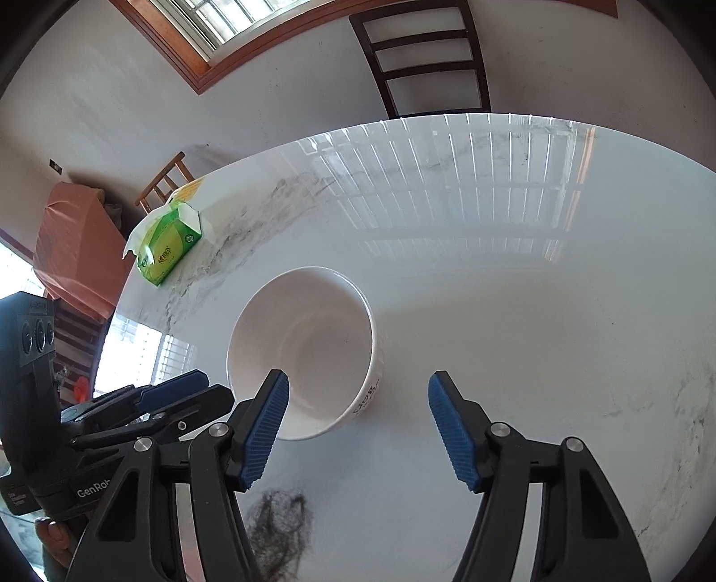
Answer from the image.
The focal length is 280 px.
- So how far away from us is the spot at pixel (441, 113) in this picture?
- about 72.7 cm
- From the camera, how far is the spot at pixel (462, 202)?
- about 23.1 cm
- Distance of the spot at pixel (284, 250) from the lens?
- about 29.4 cm
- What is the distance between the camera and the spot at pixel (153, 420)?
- about 9.8 cm
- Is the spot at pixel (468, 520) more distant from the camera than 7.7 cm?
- yes
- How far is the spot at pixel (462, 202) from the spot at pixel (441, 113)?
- about 75.7 cm
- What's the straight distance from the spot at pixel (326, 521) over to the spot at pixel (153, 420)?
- about 15.1 cm
